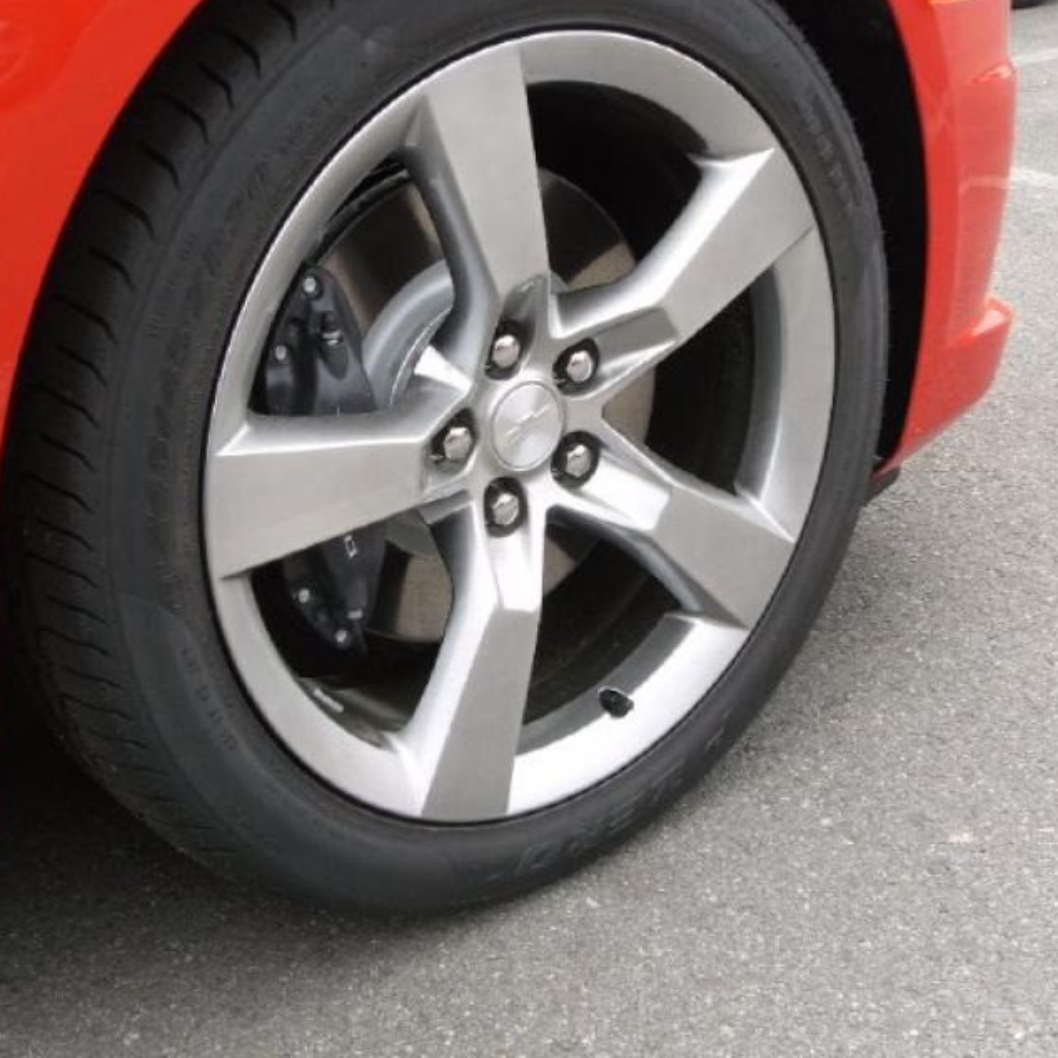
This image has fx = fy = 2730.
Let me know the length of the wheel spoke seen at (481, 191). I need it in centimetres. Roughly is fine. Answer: ~20 cm.
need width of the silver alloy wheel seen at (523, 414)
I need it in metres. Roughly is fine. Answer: ~0.56 m.
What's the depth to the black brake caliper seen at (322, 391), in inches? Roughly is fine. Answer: ~74 in.
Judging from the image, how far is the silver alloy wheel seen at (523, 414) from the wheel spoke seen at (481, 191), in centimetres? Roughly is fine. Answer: ~17 cm.
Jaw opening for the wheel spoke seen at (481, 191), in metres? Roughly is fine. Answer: ~0.07 m.
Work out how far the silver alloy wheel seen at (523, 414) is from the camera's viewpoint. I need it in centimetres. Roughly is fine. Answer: ~189 cm.
